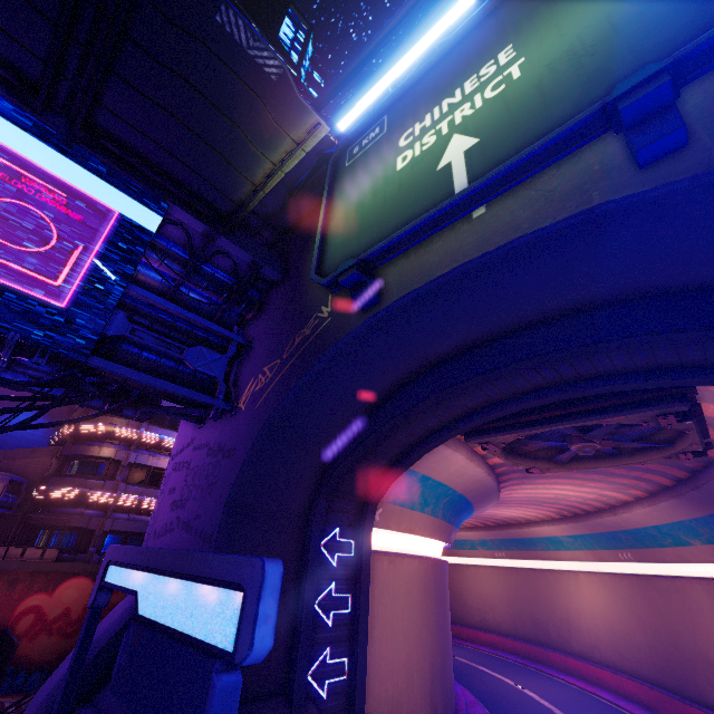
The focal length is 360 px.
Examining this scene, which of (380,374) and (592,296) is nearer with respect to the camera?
(592,296)

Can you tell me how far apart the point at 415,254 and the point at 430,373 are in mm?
3175

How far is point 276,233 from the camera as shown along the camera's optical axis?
12211mm

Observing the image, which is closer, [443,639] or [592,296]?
[592,296]

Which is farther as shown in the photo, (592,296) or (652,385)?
(652,385)

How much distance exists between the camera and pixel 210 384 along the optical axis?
411 inches

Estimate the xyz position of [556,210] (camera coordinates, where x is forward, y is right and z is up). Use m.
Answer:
(5.43, 3.03, 2.23)

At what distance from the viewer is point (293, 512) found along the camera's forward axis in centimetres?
992

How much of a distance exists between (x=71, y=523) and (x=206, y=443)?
21908mm

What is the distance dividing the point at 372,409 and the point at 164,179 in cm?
808

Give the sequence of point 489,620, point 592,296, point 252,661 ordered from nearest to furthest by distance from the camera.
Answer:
point 252,661 < point 592,296 < point 489,620

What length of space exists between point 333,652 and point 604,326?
10.3 m

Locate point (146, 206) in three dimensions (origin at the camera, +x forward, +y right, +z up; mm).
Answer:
(8742, -5150, 3674)

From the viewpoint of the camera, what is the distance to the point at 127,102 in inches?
307

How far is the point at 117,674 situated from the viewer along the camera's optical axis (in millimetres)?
4711

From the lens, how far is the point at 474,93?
710cm

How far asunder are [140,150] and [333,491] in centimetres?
1017

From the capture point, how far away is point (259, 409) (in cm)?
930

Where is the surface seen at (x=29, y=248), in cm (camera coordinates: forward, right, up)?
(730, -670, 222)

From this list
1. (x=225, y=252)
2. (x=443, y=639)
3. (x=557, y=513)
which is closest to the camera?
(x=225, y=252)

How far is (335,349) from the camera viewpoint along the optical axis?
323 inches

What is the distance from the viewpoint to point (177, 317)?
11109 millimetres

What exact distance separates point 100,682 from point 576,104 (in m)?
15.3
